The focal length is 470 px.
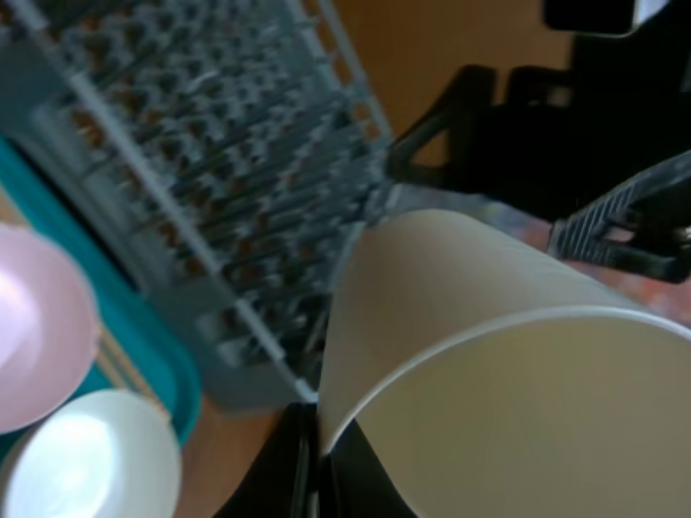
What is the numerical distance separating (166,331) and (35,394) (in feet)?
0.428

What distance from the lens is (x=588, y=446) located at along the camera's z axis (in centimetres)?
11.5

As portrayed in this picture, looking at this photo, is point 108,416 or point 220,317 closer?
point 108,416

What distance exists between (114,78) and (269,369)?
298 millimetres

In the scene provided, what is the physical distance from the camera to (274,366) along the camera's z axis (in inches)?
15.69

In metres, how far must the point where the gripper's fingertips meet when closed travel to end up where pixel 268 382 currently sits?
0.332

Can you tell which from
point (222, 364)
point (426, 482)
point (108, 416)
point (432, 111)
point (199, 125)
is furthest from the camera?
point (199, 125)

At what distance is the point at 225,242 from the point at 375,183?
1.131 ft

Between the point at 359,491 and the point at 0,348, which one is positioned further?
the point at 0,348

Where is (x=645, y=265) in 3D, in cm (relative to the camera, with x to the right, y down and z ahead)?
(11.9, 0.3, 19.2)

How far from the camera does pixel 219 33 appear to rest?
1.826ft

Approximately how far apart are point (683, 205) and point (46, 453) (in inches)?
13.44

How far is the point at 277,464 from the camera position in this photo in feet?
0.219

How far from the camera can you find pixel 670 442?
0.102 meters

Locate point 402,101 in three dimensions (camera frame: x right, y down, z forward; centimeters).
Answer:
(10.6, -29.6, 88.7)

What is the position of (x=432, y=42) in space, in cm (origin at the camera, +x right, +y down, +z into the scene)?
(14.9, -37.4, 81.6)

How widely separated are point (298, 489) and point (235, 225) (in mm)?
470

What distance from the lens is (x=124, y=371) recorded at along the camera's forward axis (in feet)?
1.192

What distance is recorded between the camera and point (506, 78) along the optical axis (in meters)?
0.245

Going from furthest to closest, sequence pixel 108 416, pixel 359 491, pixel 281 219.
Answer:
pixel 281 219
pixel 108 416
pixel 359 491

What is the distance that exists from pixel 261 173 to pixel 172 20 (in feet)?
0.620

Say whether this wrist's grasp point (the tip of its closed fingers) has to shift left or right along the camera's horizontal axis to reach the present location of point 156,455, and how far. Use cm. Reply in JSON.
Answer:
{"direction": "left", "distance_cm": 13.0}

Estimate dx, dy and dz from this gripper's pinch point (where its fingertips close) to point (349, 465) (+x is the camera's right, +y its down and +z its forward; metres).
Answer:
(0.007, -0.004, -0.028)

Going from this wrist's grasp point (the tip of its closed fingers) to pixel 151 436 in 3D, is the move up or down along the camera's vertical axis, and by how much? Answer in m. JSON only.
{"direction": "down", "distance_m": 0.094}

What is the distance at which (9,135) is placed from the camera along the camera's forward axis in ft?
1.013

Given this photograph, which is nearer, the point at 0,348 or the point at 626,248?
the point at 626,248

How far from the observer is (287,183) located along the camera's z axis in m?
0.603
